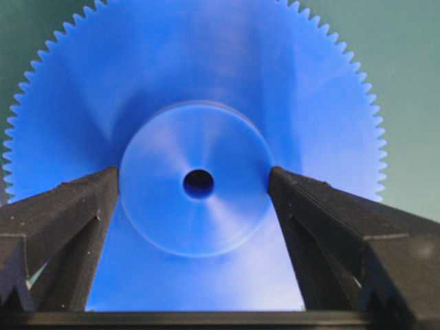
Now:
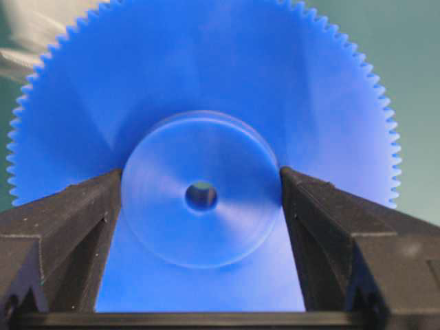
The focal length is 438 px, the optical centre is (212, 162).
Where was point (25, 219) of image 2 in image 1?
on the gripper
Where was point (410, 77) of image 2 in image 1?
out of view
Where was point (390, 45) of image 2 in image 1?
out of view
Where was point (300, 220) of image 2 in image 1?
on the gripper
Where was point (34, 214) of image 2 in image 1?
on the gripper
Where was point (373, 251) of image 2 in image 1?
on the gripper
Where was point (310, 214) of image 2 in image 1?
on the gripper
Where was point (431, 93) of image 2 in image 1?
out of view
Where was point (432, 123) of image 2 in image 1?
out of view
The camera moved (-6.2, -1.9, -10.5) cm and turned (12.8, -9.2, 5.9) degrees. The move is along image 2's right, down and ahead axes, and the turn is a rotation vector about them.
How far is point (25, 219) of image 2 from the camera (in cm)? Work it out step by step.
Same point in image 1: it moves with the camera, so can't triangulate
Depth: about 11.2 cm
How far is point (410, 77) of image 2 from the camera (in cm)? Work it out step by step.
Same point in image 1: out of view, so can't triangulate
Depth: about 26.2 cm
